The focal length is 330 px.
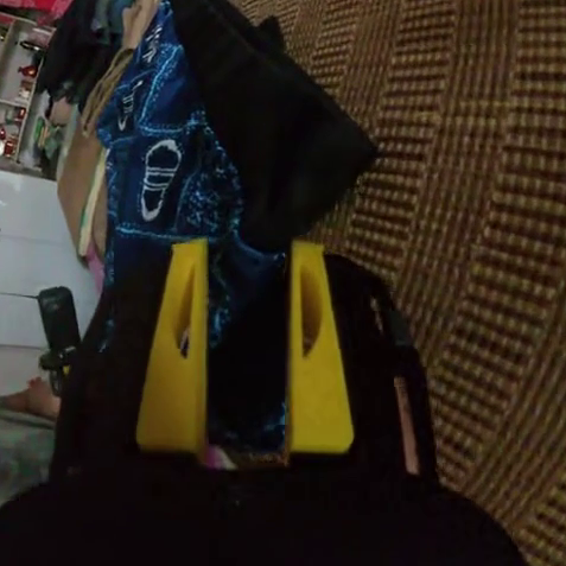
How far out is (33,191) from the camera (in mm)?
2327

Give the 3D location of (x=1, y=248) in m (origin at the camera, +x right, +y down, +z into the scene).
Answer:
(-2.503, -0.249, 2.343)

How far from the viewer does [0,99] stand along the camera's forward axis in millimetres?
2190

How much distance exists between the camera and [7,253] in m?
2.393

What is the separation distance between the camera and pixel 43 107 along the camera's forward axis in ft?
8.272

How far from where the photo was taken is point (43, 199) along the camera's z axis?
7.895ft

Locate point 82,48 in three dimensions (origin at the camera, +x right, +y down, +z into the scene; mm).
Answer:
(-462, -542, 573)

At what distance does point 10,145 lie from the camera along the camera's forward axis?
245.2 centimetres

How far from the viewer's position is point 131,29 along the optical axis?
2.028 feet

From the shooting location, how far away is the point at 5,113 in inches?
90.73

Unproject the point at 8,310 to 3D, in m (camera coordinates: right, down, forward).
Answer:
(-2.643, 0.335, 2.603)

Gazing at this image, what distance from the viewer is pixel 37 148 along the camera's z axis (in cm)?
256.9
